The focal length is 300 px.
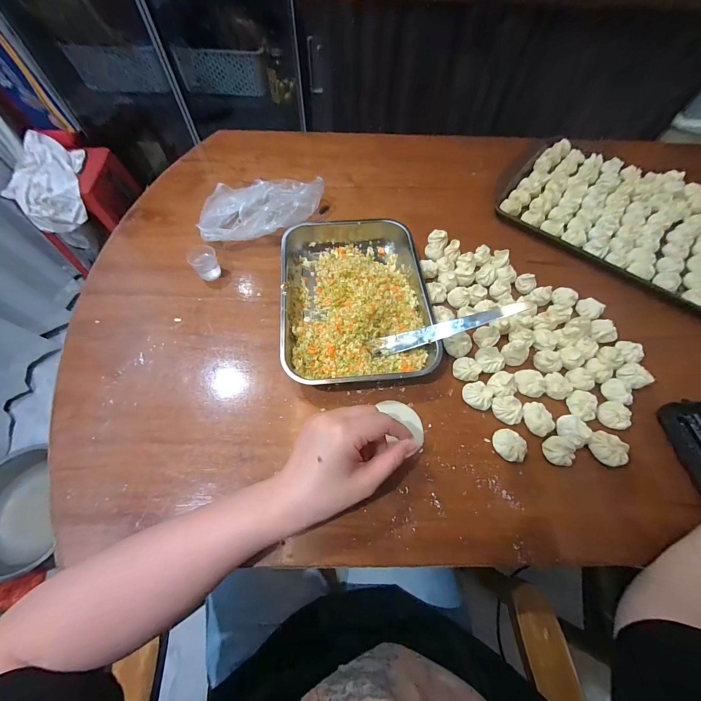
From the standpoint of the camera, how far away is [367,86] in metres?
1.165

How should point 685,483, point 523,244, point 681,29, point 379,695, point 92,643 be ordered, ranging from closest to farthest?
1. point 92,643
2. point 379,695
3. point 685,483
4. point 523,244
5. point 681,29

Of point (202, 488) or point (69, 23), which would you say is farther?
point (69, 23)

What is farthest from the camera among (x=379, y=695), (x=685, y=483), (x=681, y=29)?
(x=681, y=29)

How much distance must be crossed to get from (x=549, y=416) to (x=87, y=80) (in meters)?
1.941

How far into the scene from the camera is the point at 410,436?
28.8 centimetres

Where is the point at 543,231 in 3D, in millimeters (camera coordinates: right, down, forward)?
(314, -194, 482)

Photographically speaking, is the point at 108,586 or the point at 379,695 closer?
the point at 108,586

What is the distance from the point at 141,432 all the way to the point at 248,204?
0.353 m

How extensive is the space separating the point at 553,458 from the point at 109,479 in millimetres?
472

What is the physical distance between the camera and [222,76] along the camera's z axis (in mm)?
1115

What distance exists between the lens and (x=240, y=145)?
60.6cm

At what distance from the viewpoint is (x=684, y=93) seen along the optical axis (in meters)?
1.186

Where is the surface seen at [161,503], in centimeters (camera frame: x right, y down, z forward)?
(-19.3, 15.6, 30.3)

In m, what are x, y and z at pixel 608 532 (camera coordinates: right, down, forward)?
(0.265, 0.186, 0.304)

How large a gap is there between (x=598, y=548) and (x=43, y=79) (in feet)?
6.473

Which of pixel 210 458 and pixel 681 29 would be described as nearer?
pixel 210 458

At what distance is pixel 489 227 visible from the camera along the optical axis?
19.92 inches

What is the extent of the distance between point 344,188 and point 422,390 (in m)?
0.412

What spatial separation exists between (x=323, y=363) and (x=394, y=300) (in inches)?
4.96

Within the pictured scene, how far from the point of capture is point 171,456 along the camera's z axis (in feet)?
1.064

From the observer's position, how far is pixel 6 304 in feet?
3.895

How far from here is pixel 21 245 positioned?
3.994ft
